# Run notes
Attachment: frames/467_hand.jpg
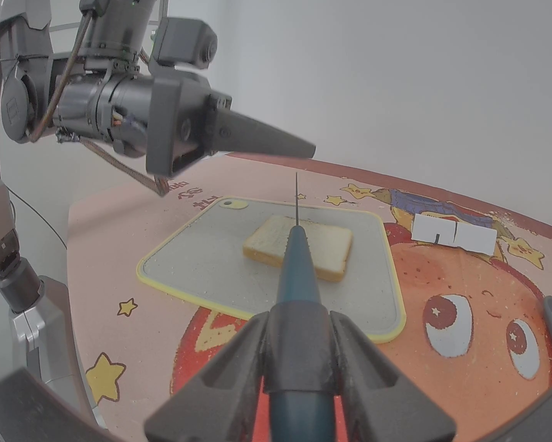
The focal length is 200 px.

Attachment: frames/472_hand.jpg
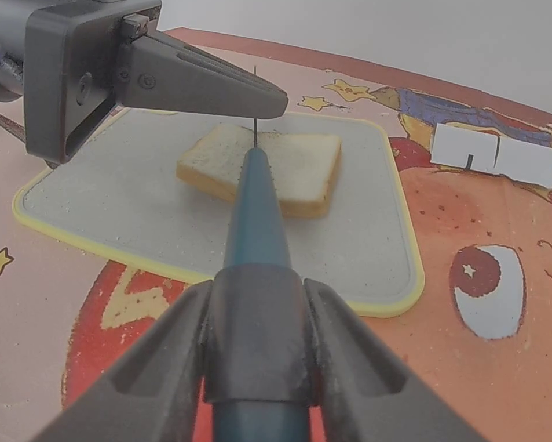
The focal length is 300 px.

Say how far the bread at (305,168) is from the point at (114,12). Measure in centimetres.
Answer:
14.7 cm
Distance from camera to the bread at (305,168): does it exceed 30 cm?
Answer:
No
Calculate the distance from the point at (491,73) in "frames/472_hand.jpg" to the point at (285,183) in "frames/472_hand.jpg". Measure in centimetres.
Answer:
41.5 cm
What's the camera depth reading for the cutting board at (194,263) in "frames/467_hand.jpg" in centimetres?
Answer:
19.9 cm
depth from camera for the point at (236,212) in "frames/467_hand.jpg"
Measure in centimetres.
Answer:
29.4 cm
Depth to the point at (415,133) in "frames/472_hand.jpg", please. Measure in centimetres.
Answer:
27.5 cm
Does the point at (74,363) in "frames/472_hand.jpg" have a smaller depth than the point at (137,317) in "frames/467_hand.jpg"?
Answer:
Yes
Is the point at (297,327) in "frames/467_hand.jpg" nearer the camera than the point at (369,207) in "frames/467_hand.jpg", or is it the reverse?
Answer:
The point at (297,327) in "frames/467_hand.jpg"
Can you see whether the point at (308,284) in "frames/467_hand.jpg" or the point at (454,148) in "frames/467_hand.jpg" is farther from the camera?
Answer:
The point at (454,148) in "frames/467_hand.jpg"
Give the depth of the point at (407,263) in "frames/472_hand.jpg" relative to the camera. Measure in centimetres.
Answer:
16.2 cm
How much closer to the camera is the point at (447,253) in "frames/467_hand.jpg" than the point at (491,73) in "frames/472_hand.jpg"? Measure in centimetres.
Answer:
17.8 cm
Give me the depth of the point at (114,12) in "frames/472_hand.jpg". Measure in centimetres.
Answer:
8.1 cm
